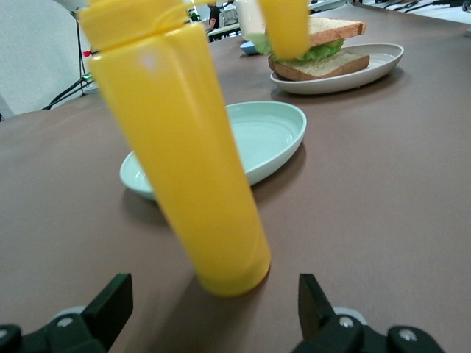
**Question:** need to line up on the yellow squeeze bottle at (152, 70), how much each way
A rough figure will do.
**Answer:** 18 millimetres to the left; 103 millimetres up

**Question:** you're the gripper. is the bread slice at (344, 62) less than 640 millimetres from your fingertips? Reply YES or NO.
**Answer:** YES

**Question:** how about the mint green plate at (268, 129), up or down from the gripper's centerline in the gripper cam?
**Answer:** Up

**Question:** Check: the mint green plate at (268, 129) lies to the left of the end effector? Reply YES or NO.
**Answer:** NO

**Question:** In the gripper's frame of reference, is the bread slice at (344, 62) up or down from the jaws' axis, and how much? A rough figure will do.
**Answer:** 201 millimetres up

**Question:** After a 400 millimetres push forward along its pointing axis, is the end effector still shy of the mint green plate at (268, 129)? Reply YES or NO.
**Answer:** NO

